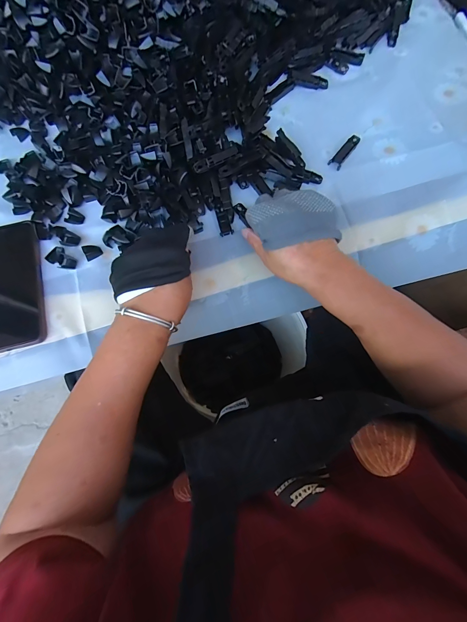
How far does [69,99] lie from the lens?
44.1 cm

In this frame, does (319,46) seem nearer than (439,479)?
No

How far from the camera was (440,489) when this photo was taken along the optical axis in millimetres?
184

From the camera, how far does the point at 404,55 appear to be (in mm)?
475

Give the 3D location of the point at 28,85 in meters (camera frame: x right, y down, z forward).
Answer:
(-0.297, -0.327, 0.434)

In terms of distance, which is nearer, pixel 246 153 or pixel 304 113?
pixel 246 153

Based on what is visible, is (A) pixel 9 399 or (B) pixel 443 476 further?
(A) pixel 9 399

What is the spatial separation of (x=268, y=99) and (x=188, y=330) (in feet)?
1.189

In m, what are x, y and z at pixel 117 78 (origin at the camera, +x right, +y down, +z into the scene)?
(-0.163, -0.327, 0.422)

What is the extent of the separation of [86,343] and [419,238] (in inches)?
17.54

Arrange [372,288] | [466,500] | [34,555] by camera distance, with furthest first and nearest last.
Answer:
[372,288], [34,555], [466,500]

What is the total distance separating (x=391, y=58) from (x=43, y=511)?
728 mm

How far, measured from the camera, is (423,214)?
399 millimetres

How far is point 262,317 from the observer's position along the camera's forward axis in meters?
0.392

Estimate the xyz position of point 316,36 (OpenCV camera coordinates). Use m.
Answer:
(0.126, -0.419, 0.458)

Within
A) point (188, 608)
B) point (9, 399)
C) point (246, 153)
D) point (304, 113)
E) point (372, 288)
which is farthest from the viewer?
point (9, 399)

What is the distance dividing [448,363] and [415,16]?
1.910 feet

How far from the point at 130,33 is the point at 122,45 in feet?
0.069

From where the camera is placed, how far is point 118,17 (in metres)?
0.418

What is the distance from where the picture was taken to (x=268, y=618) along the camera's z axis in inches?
5.82

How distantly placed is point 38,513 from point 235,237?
33.8 cm

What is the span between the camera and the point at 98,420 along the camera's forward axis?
263 millimetres

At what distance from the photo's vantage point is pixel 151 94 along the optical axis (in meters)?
0.419
